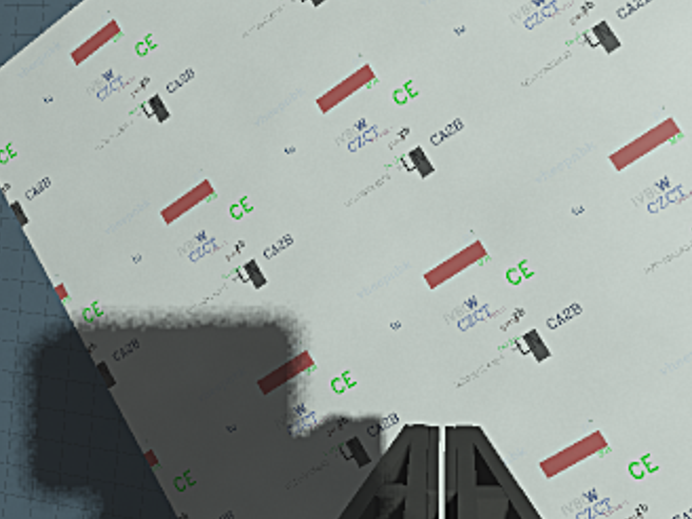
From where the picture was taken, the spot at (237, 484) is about 8.2 in away.
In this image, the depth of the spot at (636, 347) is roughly 6.8 in.
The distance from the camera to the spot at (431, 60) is 7.4 in.
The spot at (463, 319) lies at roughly 7.3 in from the camera.
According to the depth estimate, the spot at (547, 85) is 7.0 in from the camera.
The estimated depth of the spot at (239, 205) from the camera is 8.1 in.
